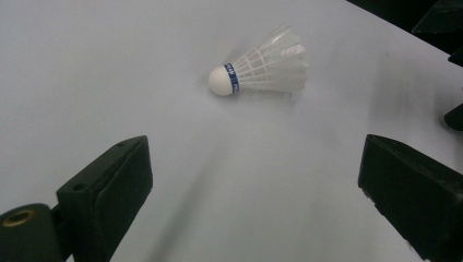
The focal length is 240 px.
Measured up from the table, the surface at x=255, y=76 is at 0.026 m.
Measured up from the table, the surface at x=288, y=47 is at 0.049 m.
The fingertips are 0.072 m off the table.
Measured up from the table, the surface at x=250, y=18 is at 0.000 m.
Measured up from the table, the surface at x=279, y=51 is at 0.045 m.
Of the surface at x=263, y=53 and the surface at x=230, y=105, the surface at x=230, y=105 is lower.
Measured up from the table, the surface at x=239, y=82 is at 0.020 m.
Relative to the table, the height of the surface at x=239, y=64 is 0.027 m.
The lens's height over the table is 0.170 m.
